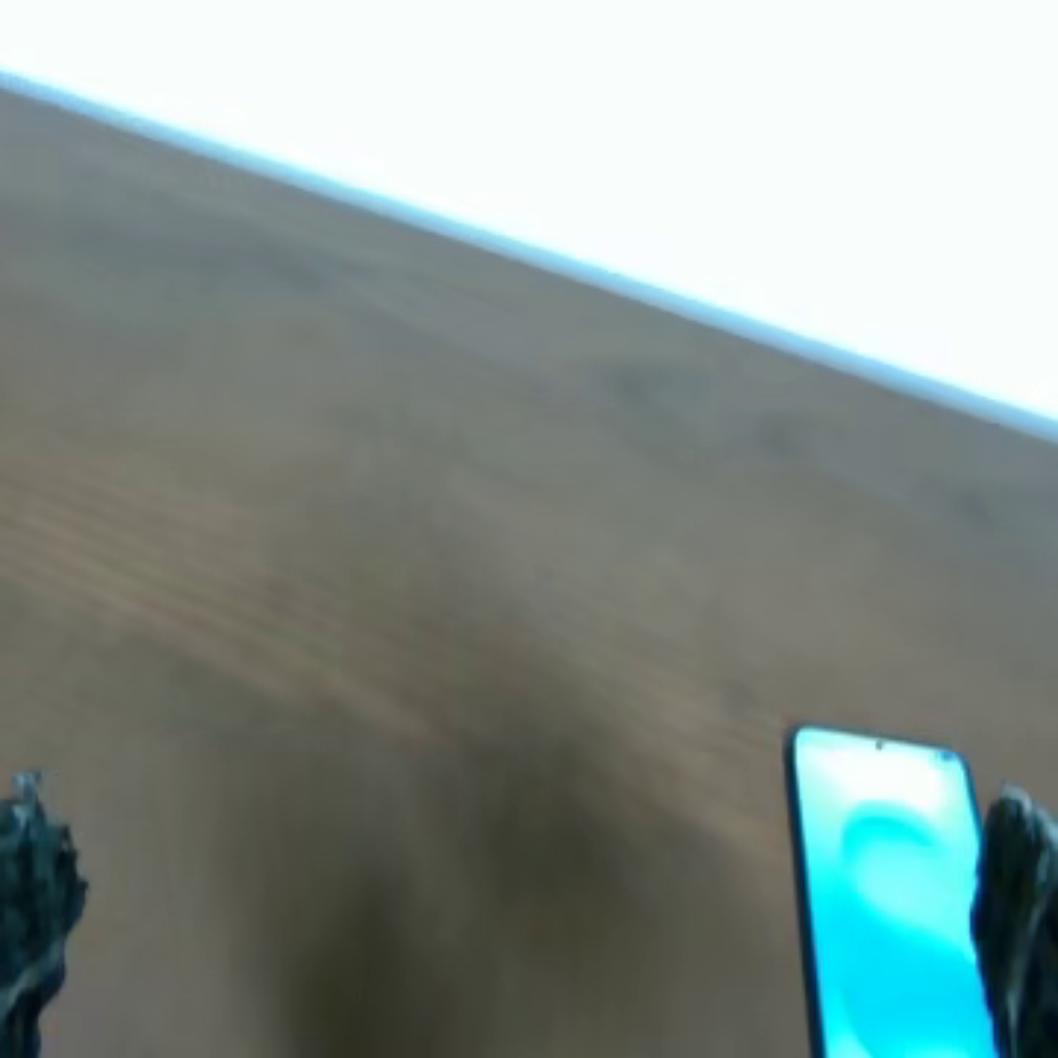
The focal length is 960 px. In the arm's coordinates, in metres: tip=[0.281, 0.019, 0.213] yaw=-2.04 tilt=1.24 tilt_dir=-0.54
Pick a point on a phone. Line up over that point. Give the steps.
Phone: pixel (886, 809)
Going straight down, the gripper lands: below the picture
Offset right in the picture ≈ 0.181 m
Offset up in the picture ≈ 0.136 m
Picture right, in the arm's axes = (cos(yaw), sin(yaw)) = (cos(-2.04), sin(-2.04)) = (-0.452, -0.892)
Picture up, in the arm's axes = (-sin(yaw), cos(yaw)) = (0.892, -0.452)
Move = offset right × picture right + offset up × picture up = 0.181 × (-0.452, -0.892) + 0.136 × (0.892, -0.452) = (0.040, -0.223) m
Goal = tip + move = (0.281, 0.019) + (0.040, -0.223) = (0.321, -0.204) m
Length of the move = √(0.040² + (-0.223)²) = 0.227 m
Already lined up (within 0.02 m)? 0.227 ≥ 0.02, so no
